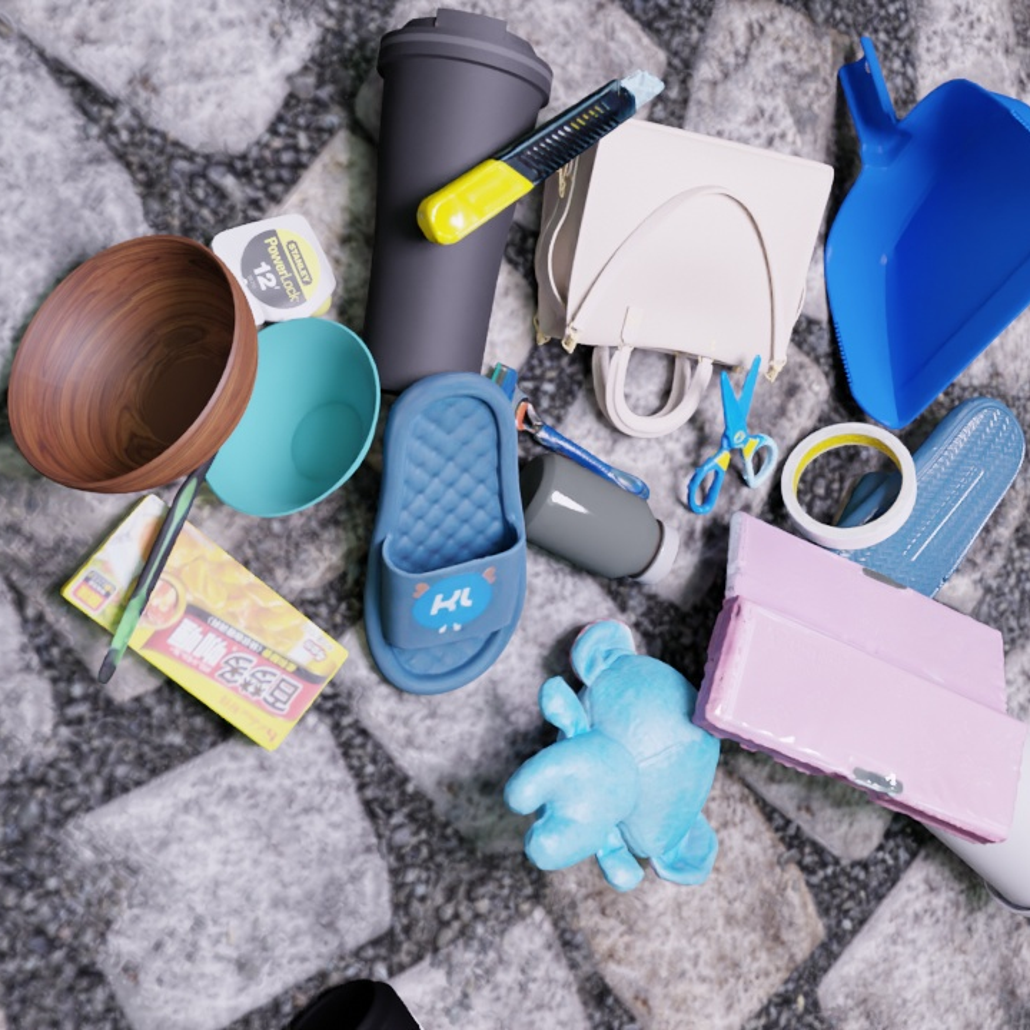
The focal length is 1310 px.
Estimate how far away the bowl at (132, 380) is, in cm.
71.9
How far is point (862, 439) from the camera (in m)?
0.928
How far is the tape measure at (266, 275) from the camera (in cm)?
78.7
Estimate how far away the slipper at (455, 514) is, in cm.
78.9
